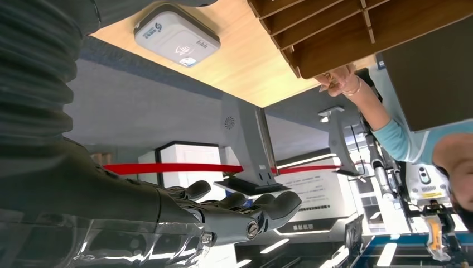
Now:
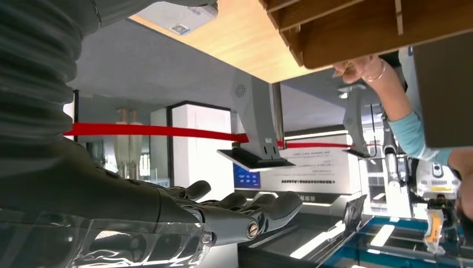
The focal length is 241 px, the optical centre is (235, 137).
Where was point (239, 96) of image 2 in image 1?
[229, 128]
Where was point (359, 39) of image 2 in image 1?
[343, 50]
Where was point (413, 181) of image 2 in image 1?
[404, 191]
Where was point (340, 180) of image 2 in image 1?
[335, 203]
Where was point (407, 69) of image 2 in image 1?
[380, 83]
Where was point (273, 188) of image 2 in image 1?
hidden
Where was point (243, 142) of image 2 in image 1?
[237, 172]
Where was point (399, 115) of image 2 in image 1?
[380, 124]
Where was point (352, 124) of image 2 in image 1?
[337, 145]
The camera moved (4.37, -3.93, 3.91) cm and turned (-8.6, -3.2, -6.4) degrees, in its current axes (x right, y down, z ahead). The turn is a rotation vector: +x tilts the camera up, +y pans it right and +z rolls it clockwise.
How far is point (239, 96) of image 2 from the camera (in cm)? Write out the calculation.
Same point in image 1: (229, 128)
Lens distortion: small
With the camera's turn undone = (229, 128) rotated by (8.6, 3.2, 6.4) degrees = (246, 91)
Parallax in x = 246 - 239 = 7 px, too small to triangulate
Estimated depth: about 164.5 cm
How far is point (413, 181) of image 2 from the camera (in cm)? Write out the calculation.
Same point in image 1: (404, 191)
Lens distortion: small
With the camera's turn undone = (404, 191) rotated by (8.6, 3.2, 6.4) degrees = (414, 175)
Parallax in y = 175 - 181 = -6 px, too small to triangulate
Estimated depth: about 188.1 cm
